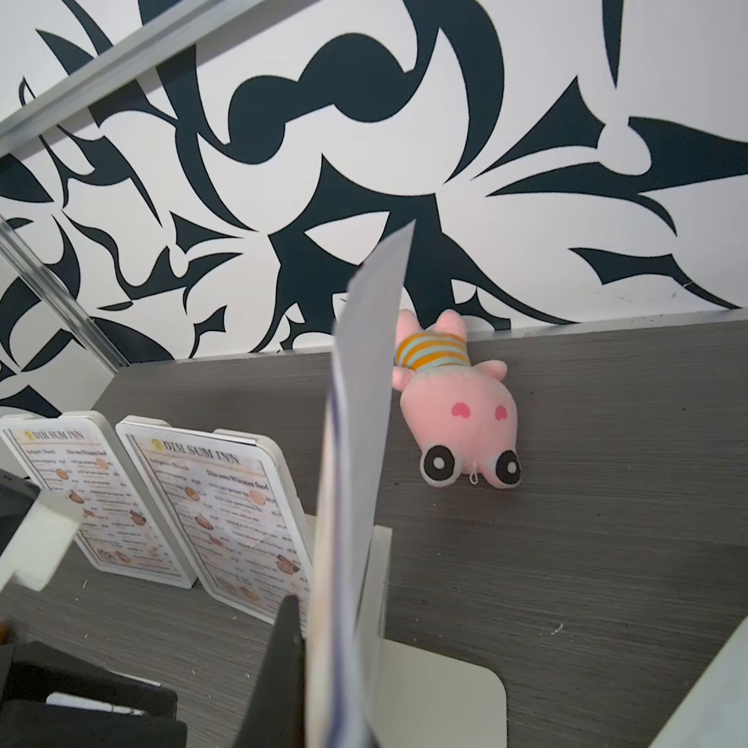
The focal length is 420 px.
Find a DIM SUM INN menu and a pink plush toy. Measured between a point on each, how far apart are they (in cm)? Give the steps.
DIM SUM INN menu: at (70, 455), depth ≈ 40.9 cm
Pink plush toy: at (456, 401), depth ≈ 38.8 cm
Gap across the image ≈ 37.4 cm
Depth gap = 40.9 − 38.8 = 2.1 cm
Straight-line distance = √(gap across the image² + depth gap²) = √(37.4² + 2.1²) = 37.5 cm
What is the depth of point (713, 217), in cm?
41.2
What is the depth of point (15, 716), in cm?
15.9
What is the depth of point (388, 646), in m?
0.35
